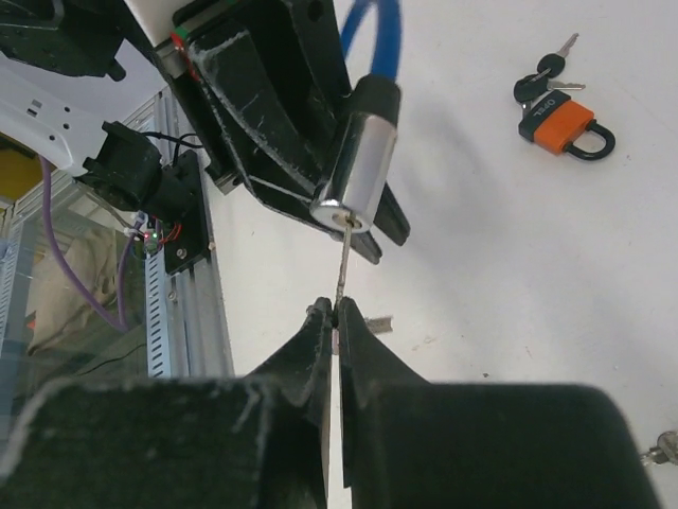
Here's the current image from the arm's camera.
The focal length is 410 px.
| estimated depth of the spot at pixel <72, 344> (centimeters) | 68.6 |
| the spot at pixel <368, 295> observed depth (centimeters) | 39.2 |
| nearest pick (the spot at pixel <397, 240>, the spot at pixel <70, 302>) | spot at pixel <397, 240> |
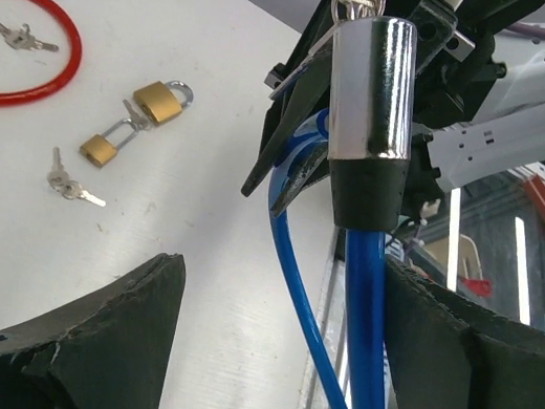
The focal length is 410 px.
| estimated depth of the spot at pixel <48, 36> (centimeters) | 48.4 |
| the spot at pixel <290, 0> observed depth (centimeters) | 69.1 |
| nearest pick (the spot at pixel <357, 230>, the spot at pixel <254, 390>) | spot at pixel <357, 230> |
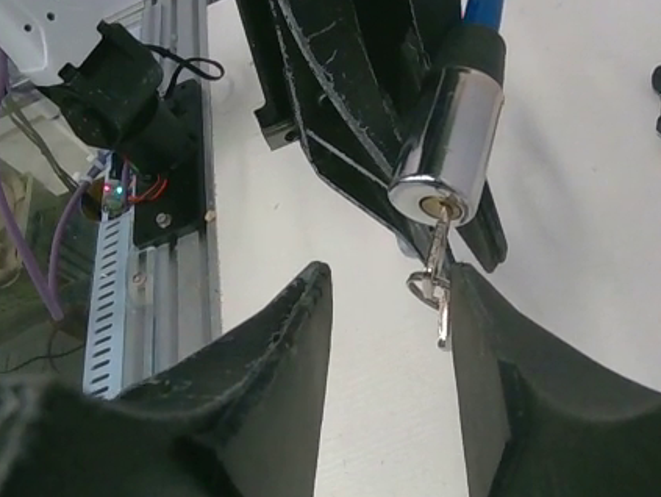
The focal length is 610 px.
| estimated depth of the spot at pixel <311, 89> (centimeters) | 21.4 |
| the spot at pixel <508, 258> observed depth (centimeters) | 41.5 |
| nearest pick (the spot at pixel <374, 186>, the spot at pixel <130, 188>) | spot at pixel <374, 186> |
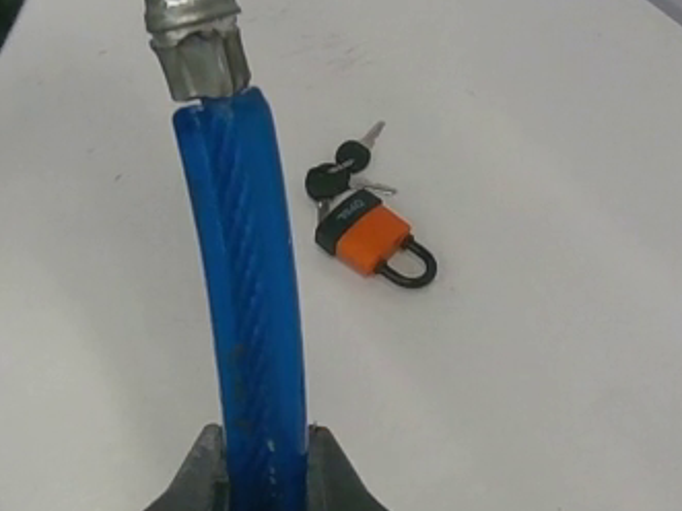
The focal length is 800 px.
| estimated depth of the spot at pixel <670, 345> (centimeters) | 46.6 |
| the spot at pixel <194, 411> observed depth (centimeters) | 43.5 |
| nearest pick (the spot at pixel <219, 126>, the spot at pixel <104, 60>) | spot at pixel <219, 126> |
